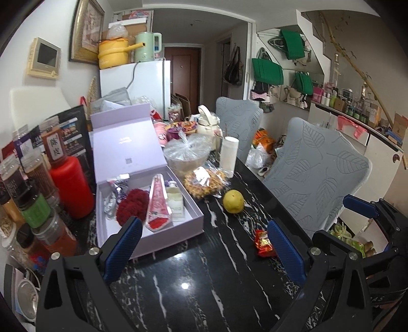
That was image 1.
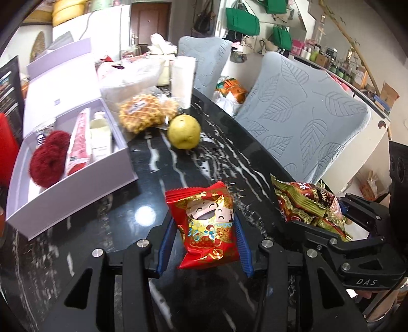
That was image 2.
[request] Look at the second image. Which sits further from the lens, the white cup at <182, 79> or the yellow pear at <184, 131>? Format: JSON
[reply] {"value": "white cup"}
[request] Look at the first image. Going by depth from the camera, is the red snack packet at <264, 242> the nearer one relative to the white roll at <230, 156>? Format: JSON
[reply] {"value": true}
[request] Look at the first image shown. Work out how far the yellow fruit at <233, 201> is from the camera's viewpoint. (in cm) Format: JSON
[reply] {"value_cm": 35.9}
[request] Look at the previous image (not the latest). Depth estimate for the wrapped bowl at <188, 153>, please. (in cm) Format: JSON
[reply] {"value_cm": 44.7}
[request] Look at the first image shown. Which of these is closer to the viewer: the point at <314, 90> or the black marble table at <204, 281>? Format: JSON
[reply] {"value": "black marble table at <204, 281>"}
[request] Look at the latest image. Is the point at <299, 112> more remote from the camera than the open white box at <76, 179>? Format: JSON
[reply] {"value": true}
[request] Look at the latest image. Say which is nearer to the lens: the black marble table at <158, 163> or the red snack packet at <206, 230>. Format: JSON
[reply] {"value": "red snack packet"}
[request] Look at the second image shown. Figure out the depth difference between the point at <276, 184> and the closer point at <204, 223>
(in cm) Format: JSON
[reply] {"value_cm": 5.1}
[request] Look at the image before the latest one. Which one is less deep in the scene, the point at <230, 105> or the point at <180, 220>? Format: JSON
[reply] {"value": "point at <180, 220>"}
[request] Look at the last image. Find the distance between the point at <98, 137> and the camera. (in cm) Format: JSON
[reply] {"value_cm": 21.3}
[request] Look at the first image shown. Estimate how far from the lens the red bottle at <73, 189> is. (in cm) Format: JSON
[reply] {"value_cm": 28.6}
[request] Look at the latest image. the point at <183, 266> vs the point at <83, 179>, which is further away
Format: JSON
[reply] {"value": "point at <83, 179>"}
